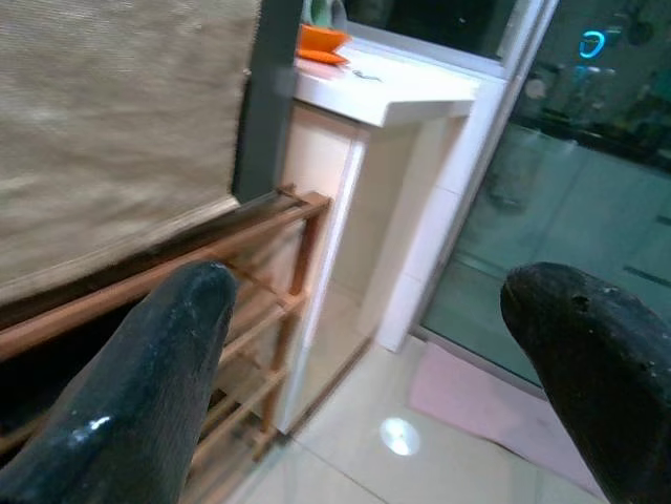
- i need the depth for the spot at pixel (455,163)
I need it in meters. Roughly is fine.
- Somewhere near 1.04 meters.
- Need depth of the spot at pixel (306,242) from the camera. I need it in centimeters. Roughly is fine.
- Somewhere near 69 centimeters.
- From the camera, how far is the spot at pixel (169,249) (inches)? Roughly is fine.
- Depth: 17 inches.
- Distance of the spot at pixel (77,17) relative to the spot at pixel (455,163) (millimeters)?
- It's about 907 millimeters.
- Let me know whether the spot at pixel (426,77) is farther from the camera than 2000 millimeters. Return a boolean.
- False
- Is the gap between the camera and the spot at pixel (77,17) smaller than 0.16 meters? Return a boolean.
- False
